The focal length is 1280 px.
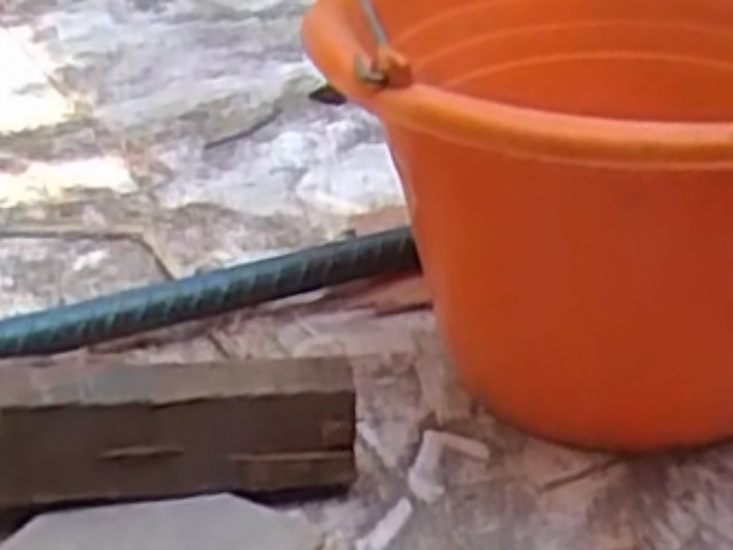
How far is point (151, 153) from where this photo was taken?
0.772 meters

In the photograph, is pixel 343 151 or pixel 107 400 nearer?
pixel 107 400

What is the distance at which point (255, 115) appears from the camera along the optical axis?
0.817 m

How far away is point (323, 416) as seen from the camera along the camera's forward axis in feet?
1.559

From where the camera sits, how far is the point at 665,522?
0.474m

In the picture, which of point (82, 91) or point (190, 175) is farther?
point (82, 91)

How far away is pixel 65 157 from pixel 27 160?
0.022m

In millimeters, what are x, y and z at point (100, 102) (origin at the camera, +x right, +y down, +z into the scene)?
(-175, -113, 845)

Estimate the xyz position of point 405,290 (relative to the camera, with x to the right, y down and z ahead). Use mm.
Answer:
(19, 7, 614)

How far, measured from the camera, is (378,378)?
1.850ft

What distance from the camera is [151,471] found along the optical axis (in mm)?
472

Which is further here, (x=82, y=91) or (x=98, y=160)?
(x=82, y=91)

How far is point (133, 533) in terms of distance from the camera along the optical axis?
46.4 cm

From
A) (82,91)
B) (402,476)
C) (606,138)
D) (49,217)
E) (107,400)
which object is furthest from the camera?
(82,91)

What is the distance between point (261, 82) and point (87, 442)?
44.3 centimetres

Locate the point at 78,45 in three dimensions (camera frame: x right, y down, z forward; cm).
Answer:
(-21.1, -16.8, 94.2)

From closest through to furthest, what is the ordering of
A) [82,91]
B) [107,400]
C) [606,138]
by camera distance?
[606,138], [107,400], [82,91]

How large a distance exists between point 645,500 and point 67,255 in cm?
33.3

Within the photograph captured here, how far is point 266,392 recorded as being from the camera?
0.471 meters

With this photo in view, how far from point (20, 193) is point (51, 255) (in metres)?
0.080

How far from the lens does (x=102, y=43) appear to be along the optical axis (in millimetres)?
946

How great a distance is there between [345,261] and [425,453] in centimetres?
13.0

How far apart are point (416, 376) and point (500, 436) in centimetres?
5.8
